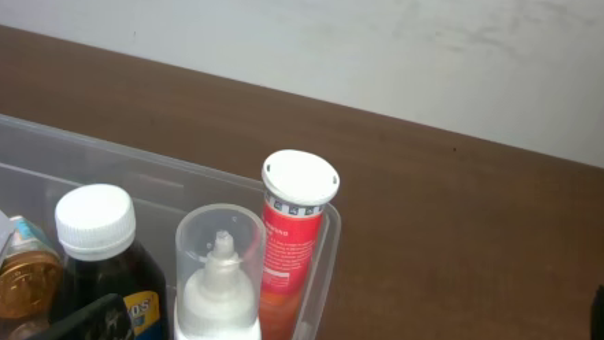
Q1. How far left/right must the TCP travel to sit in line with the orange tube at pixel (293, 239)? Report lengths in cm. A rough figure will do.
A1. 2 cm left.

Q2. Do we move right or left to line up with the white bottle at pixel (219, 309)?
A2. Left.

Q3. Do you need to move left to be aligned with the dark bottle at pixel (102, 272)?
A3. Yes.

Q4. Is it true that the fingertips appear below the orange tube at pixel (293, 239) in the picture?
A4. Yes.

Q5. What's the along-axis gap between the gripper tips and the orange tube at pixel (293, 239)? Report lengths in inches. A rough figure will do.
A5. 4 in.

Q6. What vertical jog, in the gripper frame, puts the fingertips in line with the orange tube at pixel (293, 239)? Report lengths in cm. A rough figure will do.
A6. 5 cm down.

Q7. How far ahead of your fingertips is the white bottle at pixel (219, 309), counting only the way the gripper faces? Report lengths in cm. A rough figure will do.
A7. 5 cm.

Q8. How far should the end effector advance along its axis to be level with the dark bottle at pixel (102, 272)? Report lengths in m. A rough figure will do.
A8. 0.09 m.

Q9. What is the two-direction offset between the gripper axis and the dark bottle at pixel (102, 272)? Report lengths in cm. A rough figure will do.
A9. 11 cm left / 6 cm down.

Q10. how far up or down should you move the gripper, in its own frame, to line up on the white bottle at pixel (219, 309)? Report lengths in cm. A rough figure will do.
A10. 5 cm down.

